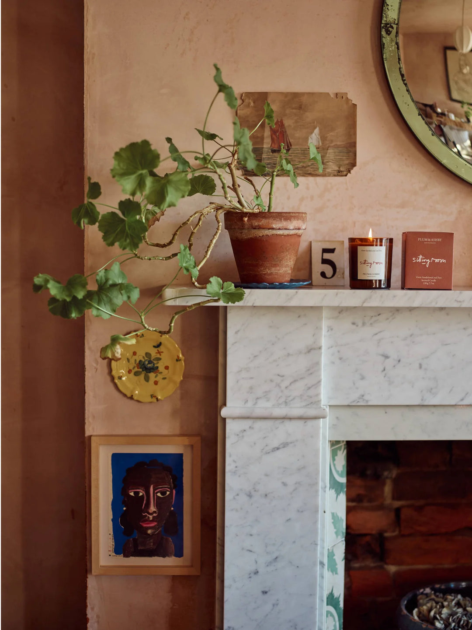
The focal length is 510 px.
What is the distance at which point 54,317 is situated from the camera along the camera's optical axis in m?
1.34

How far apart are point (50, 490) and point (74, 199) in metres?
0.77

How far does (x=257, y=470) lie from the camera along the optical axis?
3.65 ft

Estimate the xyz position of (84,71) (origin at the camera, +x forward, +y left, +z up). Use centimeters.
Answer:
(116, 34, 55)

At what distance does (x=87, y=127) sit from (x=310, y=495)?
0.96 metres

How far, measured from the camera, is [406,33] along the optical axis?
1168 millimetres

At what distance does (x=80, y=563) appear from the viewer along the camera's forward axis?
1368 millimetres

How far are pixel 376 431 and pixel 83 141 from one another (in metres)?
1.01

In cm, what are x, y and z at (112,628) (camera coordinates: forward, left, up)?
(119, 29, -72)

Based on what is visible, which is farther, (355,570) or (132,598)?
(355,570)

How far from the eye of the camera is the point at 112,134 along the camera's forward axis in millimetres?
1154

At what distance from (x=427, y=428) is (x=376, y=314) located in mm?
279

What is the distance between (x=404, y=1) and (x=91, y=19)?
71 cm

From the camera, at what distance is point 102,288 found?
3.03ft

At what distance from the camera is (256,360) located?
43.2 inches

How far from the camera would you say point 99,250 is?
1.17 m

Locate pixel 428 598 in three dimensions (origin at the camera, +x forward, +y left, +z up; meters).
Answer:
(1.31, -0.49, -0.73)

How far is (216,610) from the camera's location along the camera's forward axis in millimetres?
1148

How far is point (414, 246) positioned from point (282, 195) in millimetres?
318

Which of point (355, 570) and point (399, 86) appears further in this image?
point (355, 570)
